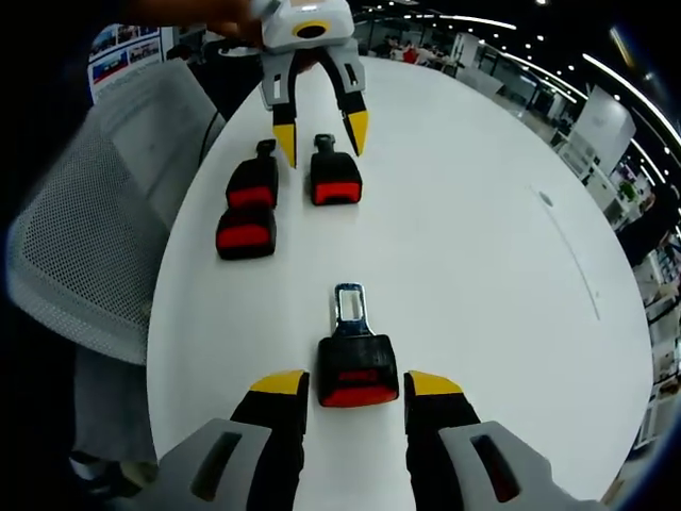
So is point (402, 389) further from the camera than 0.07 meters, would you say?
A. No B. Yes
B
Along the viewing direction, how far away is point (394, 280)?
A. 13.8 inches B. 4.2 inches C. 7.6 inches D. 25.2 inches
C
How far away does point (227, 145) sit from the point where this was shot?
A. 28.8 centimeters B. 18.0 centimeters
A
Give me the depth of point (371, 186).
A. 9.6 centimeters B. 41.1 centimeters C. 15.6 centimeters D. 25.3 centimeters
D
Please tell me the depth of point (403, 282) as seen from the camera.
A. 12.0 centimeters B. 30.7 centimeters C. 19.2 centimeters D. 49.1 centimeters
C
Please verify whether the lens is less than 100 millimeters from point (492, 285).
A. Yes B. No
B
